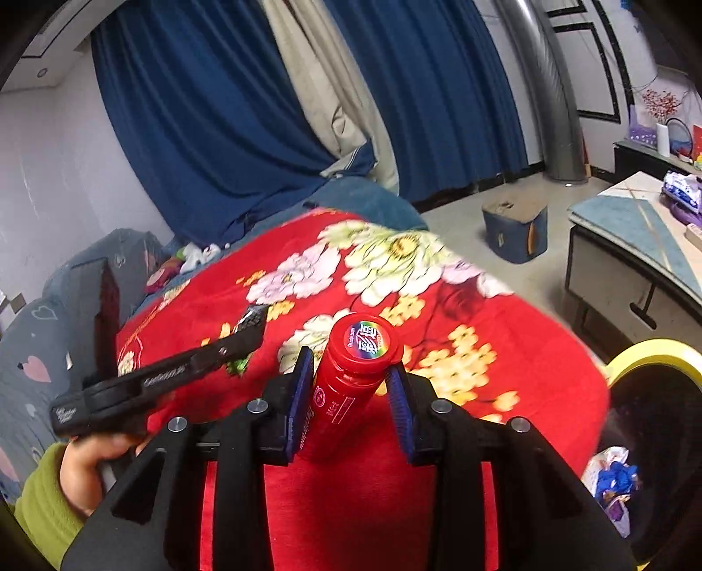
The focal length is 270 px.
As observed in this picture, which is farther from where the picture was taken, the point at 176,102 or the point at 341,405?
the point at 176,102

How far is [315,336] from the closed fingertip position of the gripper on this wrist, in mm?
172

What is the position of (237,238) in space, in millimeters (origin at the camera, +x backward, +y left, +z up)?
(-1277, 571, 254)

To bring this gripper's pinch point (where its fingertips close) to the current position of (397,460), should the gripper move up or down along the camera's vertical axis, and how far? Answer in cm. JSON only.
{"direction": "down", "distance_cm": 7.5}

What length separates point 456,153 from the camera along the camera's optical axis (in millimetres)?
1611

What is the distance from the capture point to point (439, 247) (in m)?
0.319

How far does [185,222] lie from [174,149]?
482 mm

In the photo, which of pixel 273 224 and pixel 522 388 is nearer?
pixel 522 388

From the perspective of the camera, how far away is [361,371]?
3.74 inches

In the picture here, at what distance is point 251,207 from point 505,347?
1.530 meters

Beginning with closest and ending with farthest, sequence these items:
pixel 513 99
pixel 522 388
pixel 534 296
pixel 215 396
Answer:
pixel 522 388 < pixel 215 396 < pixel 534 296 < pixel 513 99

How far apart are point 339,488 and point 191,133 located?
1.804 m

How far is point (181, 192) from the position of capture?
4.335 ft

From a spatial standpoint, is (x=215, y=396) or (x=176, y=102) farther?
(x=176, y=102)

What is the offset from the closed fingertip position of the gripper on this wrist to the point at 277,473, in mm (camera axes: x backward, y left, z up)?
(-34, 55, -103)

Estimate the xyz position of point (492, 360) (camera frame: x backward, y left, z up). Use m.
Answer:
(-0.184, -0.113, -0.056)

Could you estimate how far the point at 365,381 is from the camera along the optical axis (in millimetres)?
99

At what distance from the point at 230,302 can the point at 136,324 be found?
42.7 cm

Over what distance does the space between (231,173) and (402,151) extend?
1098mm

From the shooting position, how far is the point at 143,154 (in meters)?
1.145

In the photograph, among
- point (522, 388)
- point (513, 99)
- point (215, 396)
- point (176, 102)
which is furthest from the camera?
point (513, 99)

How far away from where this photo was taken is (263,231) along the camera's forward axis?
1.217m

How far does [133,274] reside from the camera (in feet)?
4.107

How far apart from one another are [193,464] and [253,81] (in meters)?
1.779

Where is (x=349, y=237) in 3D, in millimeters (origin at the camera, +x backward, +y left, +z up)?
(-457, -1, 88)

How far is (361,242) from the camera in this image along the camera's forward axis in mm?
390

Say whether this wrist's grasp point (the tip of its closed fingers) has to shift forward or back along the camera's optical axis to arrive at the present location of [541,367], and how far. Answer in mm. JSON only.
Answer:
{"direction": "forward", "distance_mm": 27}
